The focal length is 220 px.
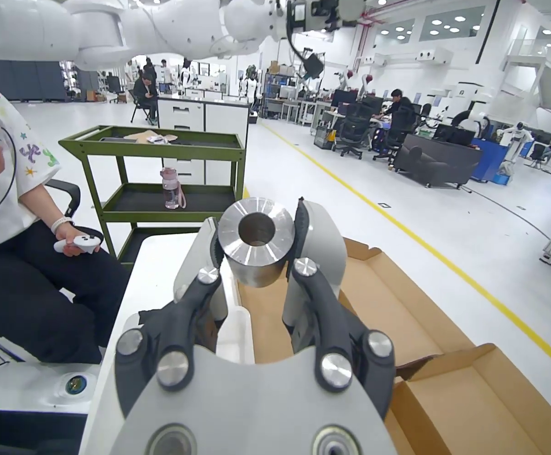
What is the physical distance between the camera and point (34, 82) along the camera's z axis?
3.466 meters

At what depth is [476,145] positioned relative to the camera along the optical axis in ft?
9.283

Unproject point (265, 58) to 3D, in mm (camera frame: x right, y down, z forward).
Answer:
(-276, -4292, 5183)

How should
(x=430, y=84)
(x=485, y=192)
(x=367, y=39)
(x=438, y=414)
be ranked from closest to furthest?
1. (x=438, y=414)
2. (x=485, y=192)
3. (x=430, y=84)
4. (x=367, y=39)

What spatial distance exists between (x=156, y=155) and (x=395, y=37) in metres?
7.222

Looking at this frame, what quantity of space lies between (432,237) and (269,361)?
201.8 cm

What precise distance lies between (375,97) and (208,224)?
467.2cm

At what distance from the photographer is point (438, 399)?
0.319m

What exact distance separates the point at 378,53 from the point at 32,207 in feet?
23.675

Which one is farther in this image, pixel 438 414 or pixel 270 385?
pixel 438 414

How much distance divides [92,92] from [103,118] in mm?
1522

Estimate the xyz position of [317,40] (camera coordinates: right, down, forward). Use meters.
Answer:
(1.097, -4.882, 5.318)

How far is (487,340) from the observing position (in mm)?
1105

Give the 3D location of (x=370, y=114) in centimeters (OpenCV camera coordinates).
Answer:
(167.9, -200.7, 376.1)

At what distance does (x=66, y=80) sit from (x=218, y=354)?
6.315 metres

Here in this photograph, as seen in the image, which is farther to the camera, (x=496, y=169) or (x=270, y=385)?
(x=496, y=169)

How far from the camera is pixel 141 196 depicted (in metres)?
1.148

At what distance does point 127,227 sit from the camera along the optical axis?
151.9 cm

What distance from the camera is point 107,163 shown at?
239.7 centimetres

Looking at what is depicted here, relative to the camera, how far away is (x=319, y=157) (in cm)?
359.3

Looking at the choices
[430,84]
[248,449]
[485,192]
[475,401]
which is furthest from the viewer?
[430,84]

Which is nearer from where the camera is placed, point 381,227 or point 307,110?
point 381,227

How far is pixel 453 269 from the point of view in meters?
1.568
